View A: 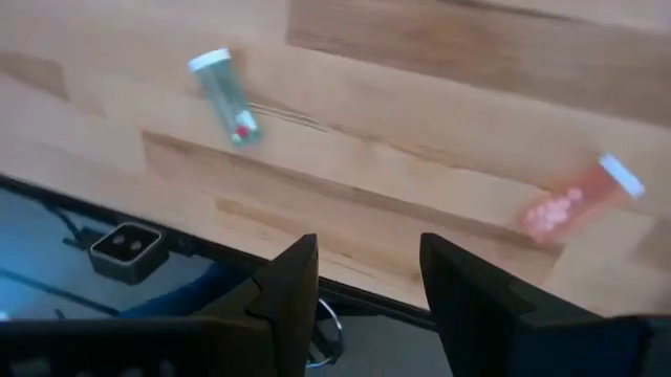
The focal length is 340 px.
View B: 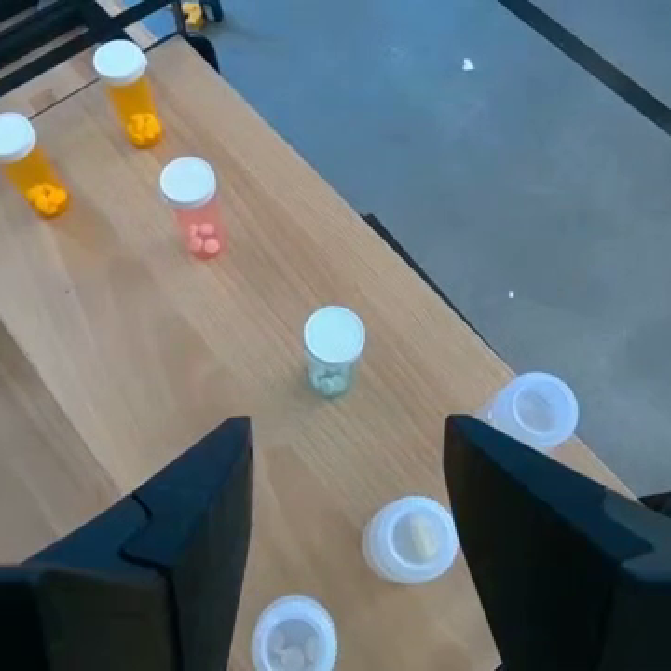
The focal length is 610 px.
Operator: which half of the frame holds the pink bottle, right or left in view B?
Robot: Left
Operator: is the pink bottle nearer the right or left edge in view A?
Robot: Right
